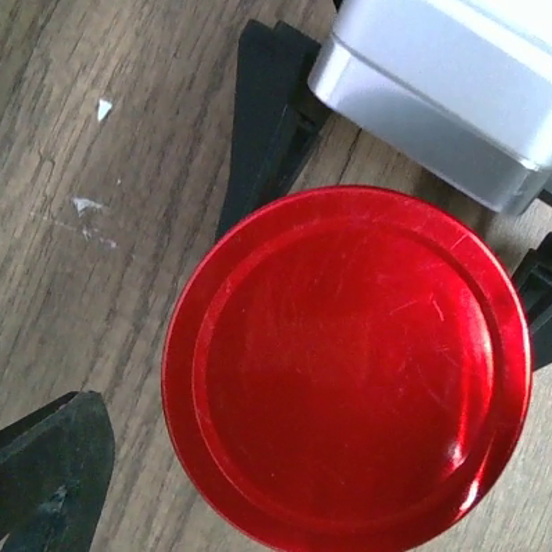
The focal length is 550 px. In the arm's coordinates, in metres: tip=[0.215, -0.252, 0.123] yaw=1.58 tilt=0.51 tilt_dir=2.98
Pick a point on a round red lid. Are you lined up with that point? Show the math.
Round red lid: pixel (348, 365)
Going straight down, the gripper lands at: (360, 421)
Error right in the picture: about -0.002 m
Error up in the picture: about 0.010 m
Picture right, in the arm's axes = (cos(yaw), sin(yaw)) = (cos(1.58), sin(1.58)) = (-0.009, 1.000)
Picture up, in the arm's axes = (-sin(yaw), cos(yaw)) = (-1.000, -0.009)
Move = error right * picture right + error up * picture up = -0.002 * (-0.009, 1.000) + 0.010 * (-1.000, -0.009) = (-0.010, -0.002) m
New position = tip + move = (0.215, -0.252) + (-0.010, -0.002) = (0.205, -0.254) m
Distance to move = sqrt((-0.010)^2 + (-0.002)^2) = 0.010 m
Lined up (within 0.02 m)? 0.010 < 0.02, so yes
